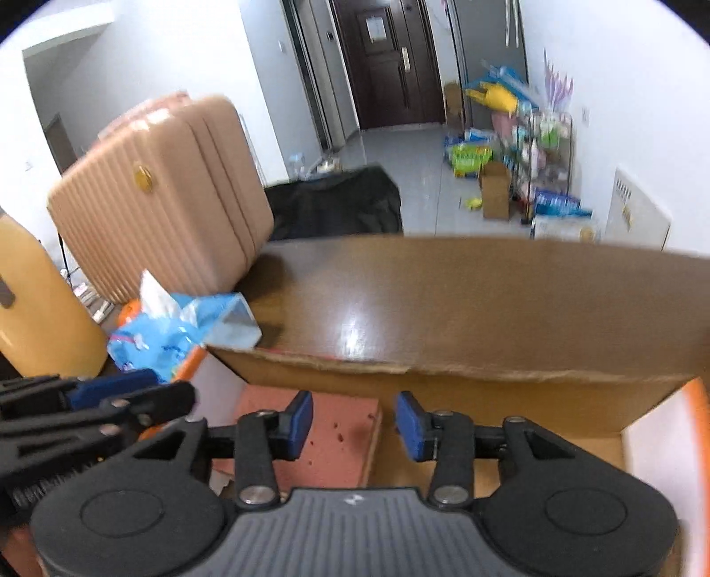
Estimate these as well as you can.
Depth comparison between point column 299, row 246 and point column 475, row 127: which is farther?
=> point column 475, row 127
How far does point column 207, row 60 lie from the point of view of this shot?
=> approximately 69.1 in
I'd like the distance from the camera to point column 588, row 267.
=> approximately 11.5 in
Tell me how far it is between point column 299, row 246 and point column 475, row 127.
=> approximately 103.0 in
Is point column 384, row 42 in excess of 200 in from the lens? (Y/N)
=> N
